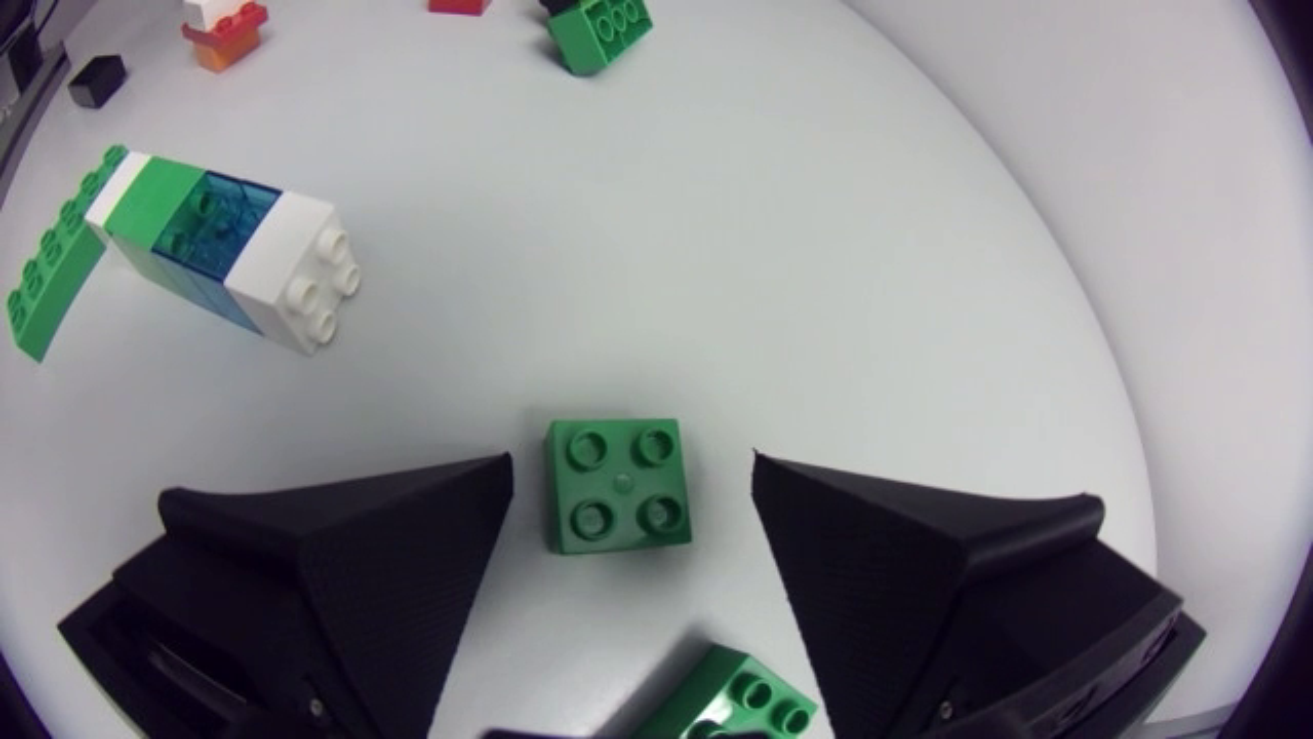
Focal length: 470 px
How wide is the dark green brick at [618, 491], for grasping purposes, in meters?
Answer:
approx. 0.031 m
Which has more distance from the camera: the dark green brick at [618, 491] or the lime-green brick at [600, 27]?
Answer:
the lime-green brick
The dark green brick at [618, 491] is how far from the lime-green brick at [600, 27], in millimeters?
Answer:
approx. 198 mm
